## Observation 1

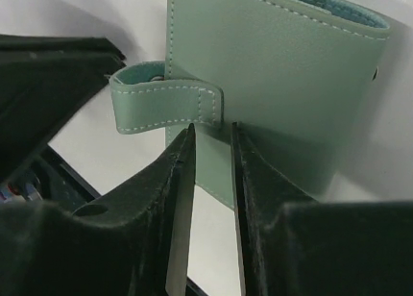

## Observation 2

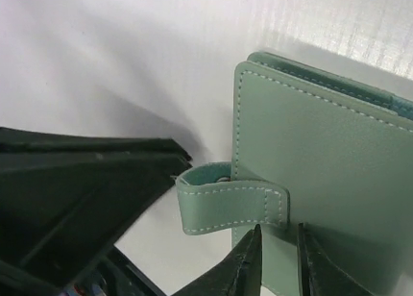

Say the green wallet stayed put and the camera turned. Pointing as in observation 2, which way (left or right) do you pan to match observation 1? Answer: right
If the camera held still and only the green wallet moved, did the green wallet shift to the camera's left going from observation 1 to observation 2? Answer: no
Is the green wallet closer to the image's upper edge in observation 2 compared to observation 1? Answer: no
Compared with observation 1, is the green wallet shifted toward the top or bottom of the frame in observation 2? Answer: bottom
